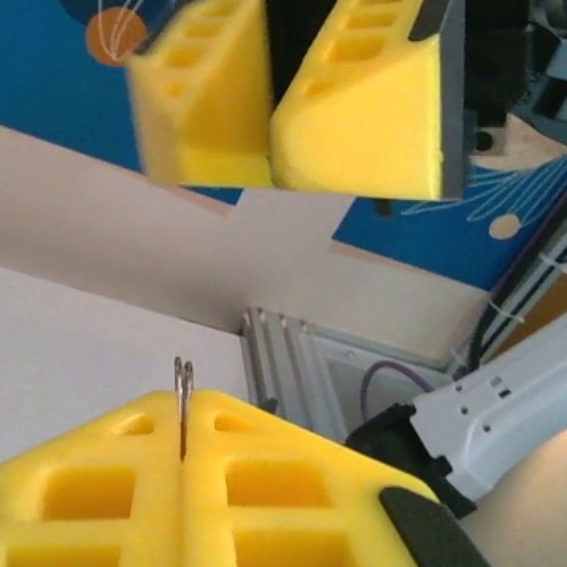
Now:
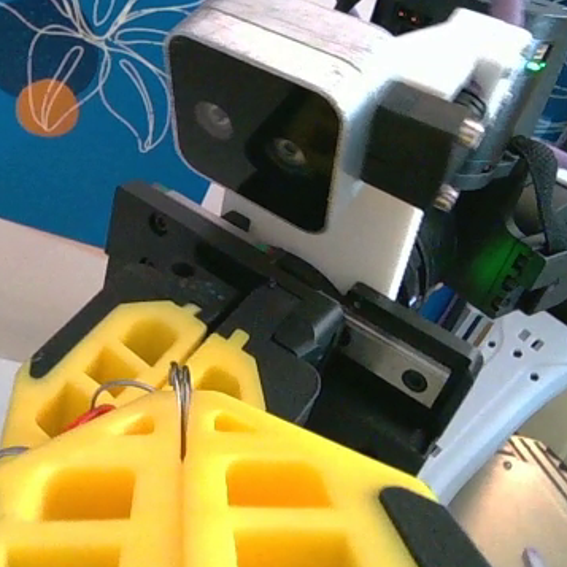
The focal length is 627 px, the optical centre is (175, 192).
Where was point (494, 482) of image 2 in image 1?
[557, 435]
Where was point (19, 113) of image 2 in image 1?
[89, 42]
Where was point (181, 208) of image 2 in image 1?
moved
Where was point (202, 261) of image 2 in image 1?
moved
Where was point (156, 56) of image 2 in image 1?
out of view
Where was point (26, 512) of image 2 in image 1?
on the gripper
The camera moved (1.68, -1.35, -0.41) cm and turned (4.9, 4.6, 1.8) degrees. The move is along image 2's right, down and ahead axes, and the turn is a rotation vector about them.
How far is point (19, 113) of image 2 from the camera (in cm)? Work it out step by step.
Same point in image 1: (89, 42)
Lens distortion: small
With the camera's turn undone = (89, 42) rotated by (-4.9, -4.6, -1.8) degrees = (35, 99)
Shift in x = 35 − 19 = 16 px
Pixels from centre = 35 − 175 = -140 px
Depth = (focal length × move right − pixels from centre × move ahead) ÷ shift = (627 × 1.68 − (-140) × (-0.41)) ÷ 16 = (1053.36 − 57.4) ÷ 16 = 995.96 ÷ 16 = 62.2 cm
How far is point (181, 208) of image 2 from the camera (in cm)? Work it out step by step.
Same point in image 1: it moved, so can't triangulate
Depth by eye ≈ 16.9 cm
